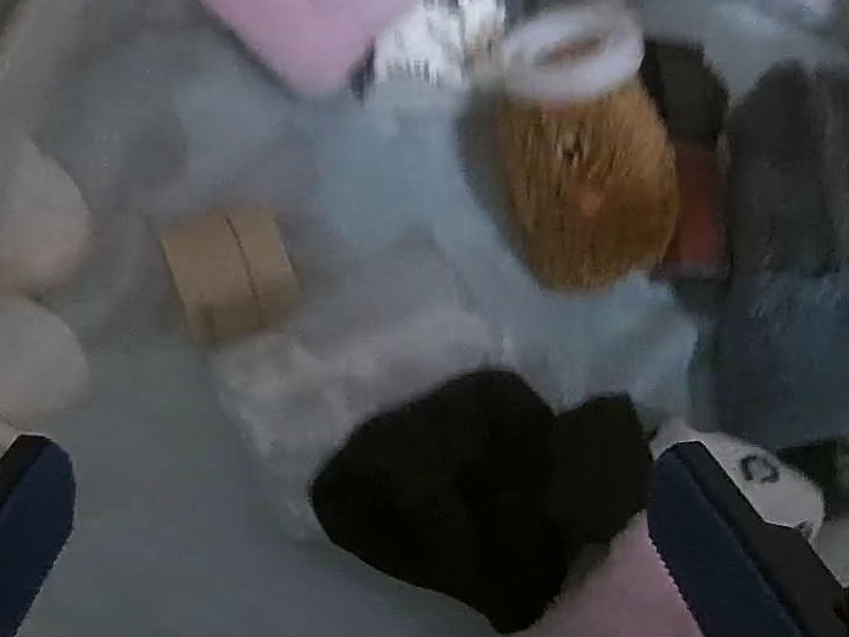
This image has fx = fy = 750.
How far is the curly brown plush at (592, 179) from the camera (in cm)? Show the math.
True size ≈ 5.7 cm
Edges: (579, 103), (610, 284)
Size in pixels = sqrt((610 - 579)^2 + (284 - 103)^2) = 184 px
Depth = focal length * true size / size in pixels = 750 * 5.7 / 184 = 23.2 cm
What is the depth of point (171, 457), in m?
0.205
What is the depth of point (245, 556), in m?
0.198
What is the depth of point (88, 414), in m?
0.205
